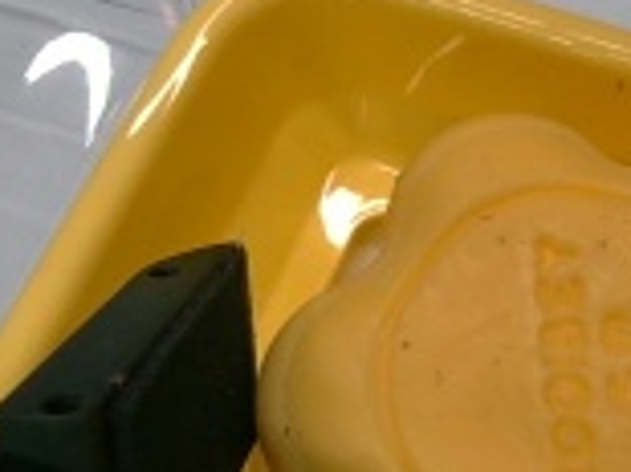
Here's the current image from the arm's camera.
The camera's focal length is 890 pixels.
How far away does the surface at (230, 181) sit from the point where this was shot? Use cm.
The surface at (230, 181) sits about 12.6 centimetres away.
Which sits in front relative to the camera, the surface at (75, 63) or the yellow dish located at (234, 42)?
The yellow dish located at (234, 42) is nearer the lens.
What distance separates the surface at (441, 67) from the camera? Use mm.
It's about 119 millimetres away.
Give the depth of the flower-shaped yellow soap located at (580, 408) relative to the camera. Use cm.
Roughly 7.8 centimetres from the viewpoint.
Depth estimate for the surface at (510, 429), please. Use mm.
Maybe 79 millimetres.
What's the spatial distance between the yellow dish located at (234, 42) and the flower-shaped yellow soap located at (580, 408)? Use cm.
They're about 6.7 centimetres apart.
